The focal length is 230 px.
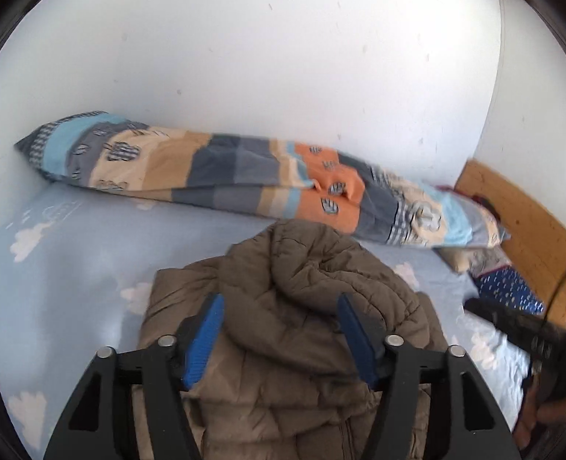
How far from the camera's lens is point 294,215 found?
1.824 feet

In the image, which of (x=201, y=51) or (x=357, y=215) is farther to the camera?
(x=201, y=51)

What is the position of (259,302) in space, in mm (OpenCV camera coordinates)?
(-24, 76, 229)

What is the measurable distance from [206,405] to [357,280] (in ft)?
0.637

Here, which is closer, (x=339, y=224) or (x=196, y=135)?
(x=339, y=224)

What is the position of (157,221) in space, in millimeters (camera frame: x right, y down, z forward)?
(-284, -21, 456)

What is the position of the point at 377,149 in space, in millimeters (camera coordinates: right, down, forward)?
(445, -384, 955)

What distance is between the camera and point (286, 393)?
0.176 meters

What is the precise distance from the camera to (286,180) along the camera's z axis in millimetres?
560

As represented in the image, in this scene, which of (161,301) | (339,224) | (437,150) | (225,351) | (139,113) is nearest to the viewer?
(225,351)

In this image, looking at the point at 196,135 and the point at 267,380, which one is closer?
the point at 267,380

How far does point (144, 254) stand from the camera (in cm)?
36.7

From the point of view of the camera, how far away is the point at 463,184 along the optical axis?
100.4 centimetres

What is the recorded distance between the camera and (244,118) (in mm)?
854

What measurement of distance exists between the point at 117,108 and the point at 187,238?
34.42 inches

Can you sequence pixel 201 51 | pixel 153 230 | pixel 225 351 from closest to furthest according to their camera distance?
pixel 225 351 → pixel 153 230 → pixel 201 51

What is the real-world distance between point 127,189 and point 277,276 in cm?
46.9

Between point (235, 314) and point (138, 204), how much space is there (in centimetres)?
44.5

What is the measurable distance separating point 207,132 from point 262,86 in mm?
300

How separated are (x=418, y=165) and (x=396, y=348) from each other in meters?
1.219

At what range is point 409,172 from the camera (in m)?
1.028

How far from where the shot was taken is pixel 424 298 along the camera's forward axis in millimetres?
369

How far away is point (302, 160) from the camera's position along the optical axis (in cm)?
64.8
